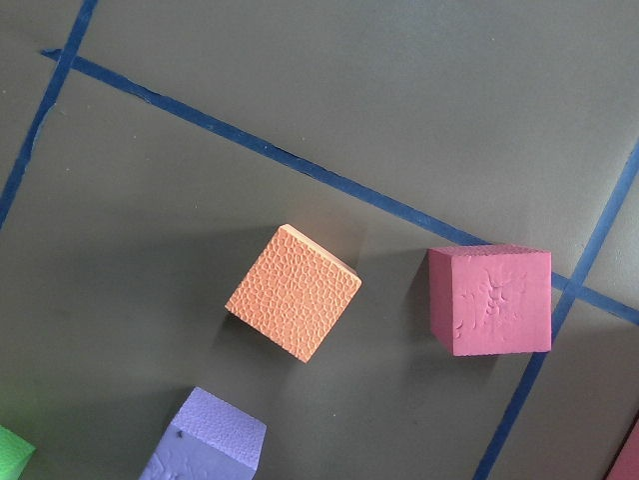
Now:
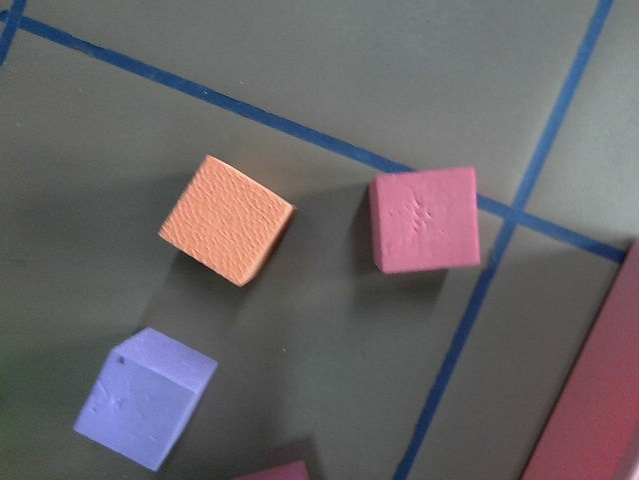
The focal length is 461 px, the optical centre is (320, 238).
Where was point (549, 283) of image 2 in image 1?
[604, 357]
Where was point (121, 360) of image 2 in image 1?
[179, 434]
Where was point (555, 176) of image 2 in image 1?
[616, 251]
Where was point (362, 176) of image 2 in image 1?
[423, 242]
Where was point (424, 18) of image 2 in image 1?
[495, 84]
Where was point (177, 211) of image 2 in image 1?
[245, 283]
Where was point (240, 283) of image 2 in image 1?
[306, 360]
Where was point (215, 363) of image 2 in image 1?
[264, 427]
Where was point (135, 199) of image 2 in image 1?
[187, 254]
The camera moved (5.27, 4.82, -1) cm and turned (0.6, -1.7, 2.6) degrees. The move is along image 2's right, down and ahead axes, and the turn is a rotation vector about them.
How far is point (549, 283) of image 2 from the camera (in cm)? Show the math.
Same point in image 1: (604, 357)
Lens distortion: small
With the camera's turn undone = (604, 357) rotated by (-0.6, 1.7, -2.6) degrees = (629, 351)
Shift in x = 629 - 549 = 80 px
Pixels from centre = 629 - 320 = 309 px
Depth = (focal length * move right - pixels from centre * move ahead) / shift = (461 * 5.27 - 309 * (-1)) / 80 = (2429.47 - (-309)) / 80 = 2738.47 / 80 = 34.2 cm
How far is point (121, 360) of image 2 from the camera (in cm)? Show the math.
Same point in image 1: (179, 434)
Lens distortion: small
With the camera's turn undone = (179, 434) rotated by (-0.6, 1.7, -2.6) degrees = (202, 444)
Shift in y = 444 - 360 = 84 px
Pixels from centre = 444 - 238 = 206 px
Depth = (focal length * move down - pixels from centre * move ahead) / shift = (461 * 4.82 - 206 * (-1)) / 84 = (2222.02 - (-206)) / 84 = 2428.02 / 84 = 28.9 cm
